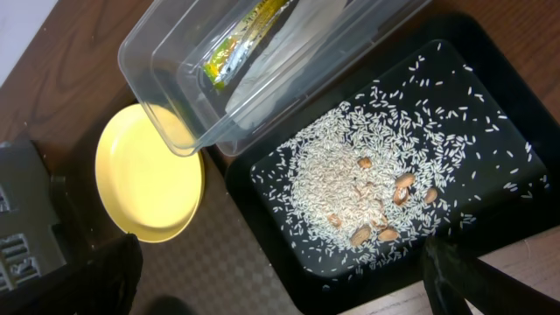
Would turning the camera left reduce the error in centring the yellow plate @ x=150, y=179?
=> Yes.
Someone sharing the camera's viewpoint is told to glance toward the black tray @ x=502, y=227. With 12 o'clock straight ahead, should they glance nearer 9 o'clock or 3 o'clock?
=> 3 o'clock.
